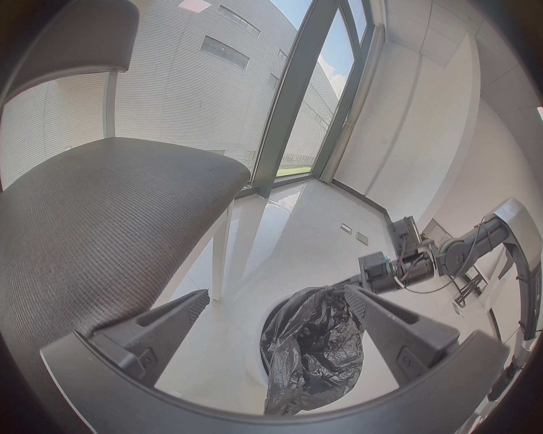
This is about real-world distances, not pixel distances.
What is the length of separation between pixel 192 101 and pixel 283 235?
818 millimetres

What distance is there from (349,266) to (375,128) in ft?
7.29

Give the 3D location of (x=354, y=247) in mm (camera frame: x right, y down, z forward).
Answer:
(605, 215, 975)

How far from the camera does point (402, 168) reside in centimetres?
169.1

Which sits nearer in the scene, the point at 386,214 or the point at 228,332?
the point at 228,332

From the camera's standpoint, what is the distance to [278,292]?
54.1 centimetres

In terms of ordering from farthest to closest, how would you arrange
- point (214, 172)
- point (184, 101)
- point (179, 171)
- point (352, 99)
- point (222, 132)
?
point (352, 99), point (222, 132), point (184, 101), point (214, 172), point (179, 171)

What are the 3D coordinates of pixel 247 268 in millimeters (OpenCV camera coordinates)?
(-100, 213, 587)

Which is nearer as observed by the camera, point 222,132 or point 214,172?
point 214,172

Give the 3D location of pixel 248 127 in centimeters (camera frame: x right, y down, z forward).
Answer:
(-14.4, -57.0, 81.8)

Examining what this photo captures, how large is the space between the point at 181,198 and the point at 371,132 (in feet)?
8.78

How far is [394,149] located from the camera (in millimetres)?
1681

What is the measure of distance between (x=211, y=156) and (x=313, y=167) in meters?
2.28

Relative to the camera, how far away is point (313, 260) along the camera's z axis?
0.75 m

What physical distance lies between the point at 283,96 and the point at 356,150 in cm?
180.4

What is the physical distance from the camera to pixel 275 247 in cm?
74.5

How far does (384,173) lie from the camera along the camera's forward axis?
6.206ft

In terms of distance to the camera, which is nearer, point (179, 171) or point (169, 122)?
point (179, 171)

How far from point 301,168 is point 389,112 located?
170.2 cm

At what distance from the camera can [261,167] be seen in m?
1.05

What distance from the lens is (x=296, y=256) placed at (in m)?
0.73

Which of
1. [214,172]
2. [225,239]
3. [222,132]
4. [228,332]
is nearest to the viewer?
[214,172]

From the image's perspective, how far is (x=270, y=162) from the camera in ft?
3.29
